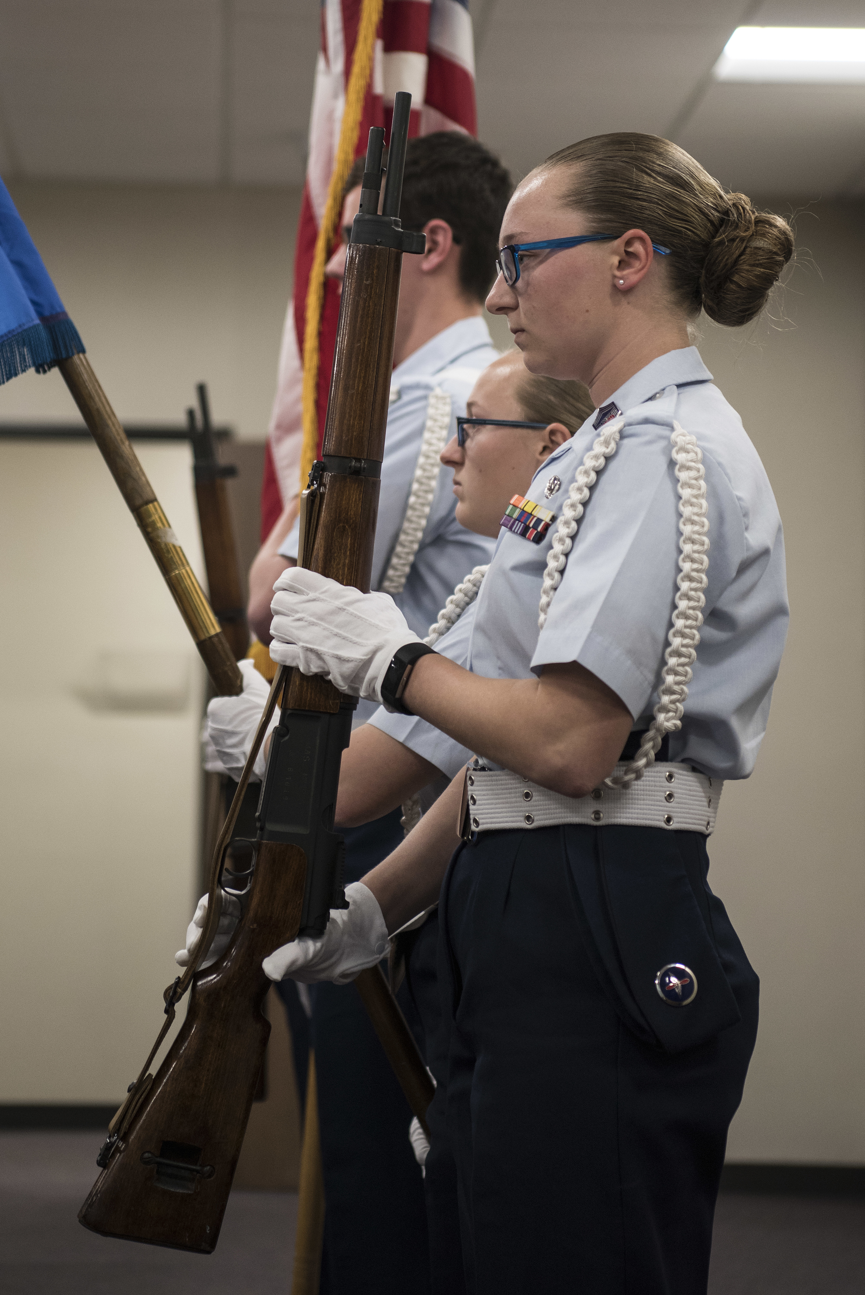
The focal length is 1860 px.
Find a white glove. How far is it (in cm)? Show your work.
Pixel: (336, 631)
Opposite edges: (274, 599), (391, 659)
Size in pixels = sqrt((391 - 274)^2 + (659 - 599)^2) = 131 px
Real size: about 11.5 cm
Depth = focal length * real size / size in pixels = 1860 * 11.5 / 131 = 163.3 cm
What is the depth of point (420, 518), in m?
2.10
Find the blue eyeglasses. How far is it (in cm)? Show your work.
Pixel: (515, 249)
Opposite edges: (495, 261), (668, 248)
Size in pixels = sqrt((668 - 495)^2 + (261 - 248)^2) = 173 px
Real size: about 14.9 cm
Depth = focal length * real size / size in pixels = 1860 * 14.9 / 173 = 160.2 cm
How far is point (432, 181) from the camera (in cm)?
225.1
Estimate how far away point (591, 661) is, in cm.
143.3
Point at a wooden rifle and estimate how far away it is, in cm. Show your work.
Pixel: (296, 815)
Opposite edges: (187, 1242), (405, 100)
Size in pixels = sqrt((405 - 187)^2 + (1242 - 100)^2) = 1163 px
Real size: about 103.3 cm
Depth = focal length * real size / size in pixels = 1860 * 103.3 / 1163 = 165.2 cm
